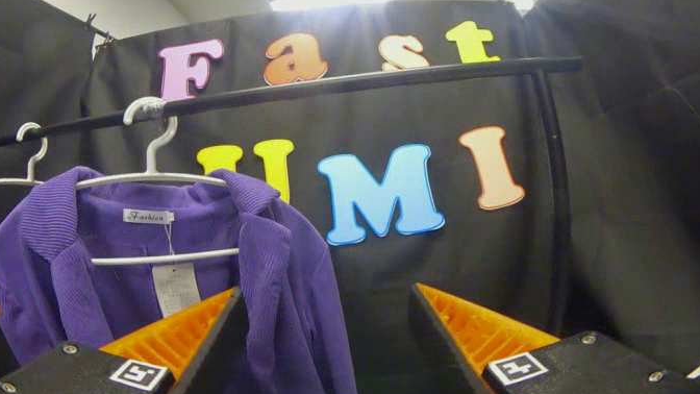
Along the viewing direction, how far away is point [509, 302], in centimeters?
Point [509, 302] appears at a camera distance of 95.3 cm.
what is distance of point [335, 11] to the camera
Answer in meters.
The camera sees point [335, 11] at a depth of 1.095 m.
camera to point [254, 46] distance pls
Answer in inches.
The z-distance from the camera to point [254, 46] is 41.4 in.
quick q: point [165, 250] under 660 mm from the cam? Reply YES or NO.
YES
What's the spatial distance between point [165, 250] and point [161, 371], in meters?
The distance of point [165, 250] from point [161, 371] is about 0.280 m.
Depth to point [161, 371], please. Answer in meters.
The z-distance from the camera to point [161, 371] is 0.076 m.
